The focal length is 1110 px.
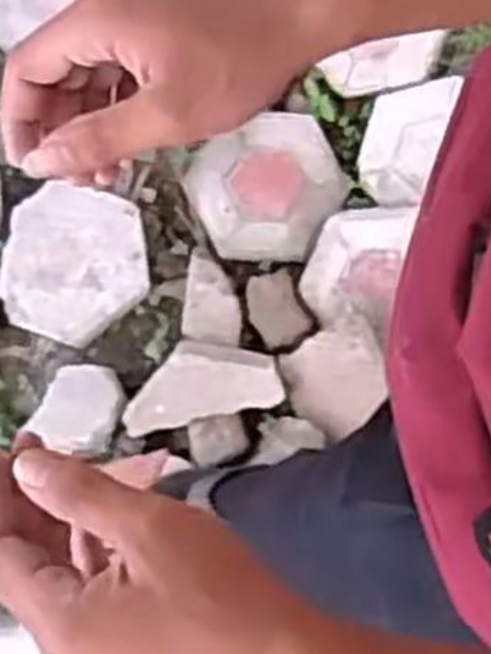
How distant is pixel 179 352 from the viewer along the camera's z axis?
142.3cm

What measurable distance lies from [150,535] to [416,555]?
9.53 inches

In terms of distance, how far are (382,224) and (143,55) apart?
3.357 ft

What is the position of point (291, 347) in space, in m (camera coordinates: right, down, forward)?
(0.060, 0.025, 1.437)

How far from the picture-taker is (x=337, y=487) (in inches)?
26.66

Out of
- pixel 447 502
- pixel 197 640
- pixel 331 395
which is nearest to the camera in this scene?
pixel 197 640

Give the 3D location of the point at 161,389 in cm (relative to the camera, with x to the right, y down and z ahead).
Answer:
(-10.4, 7.5, 143.5)

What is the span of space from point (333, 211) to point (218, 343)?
0.759 ft

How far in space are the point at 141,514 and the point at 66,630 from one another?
45 millimetres

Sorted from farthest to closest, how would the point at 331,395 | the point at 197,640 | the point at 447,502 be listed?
the point at 331,395, the point at 447,502, the point at 197,640

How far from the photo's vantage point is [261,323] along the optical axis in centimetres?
145.9

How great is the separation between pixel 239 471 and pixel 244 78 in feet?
3.268

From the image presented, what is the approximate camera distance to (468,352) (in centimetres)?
42.8

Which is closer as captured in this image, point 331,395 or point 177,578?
point 177,578

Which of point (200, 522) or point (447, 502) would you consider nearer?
point (200, 522)

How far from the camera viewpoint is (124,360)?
149.3 cm

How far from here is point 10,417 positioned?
150.7cm

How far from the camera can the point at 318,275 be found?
143.7cm

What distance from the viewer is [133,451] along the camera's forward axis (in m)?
1.452

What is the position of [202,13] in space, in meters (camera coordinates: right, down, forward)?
(-0.017, -0.119, 0.411)

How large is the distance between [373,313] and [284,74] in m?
1.022

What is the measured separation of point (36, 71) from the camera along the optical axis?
0.440 metres

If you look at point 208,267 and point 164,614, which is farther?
point 208,267
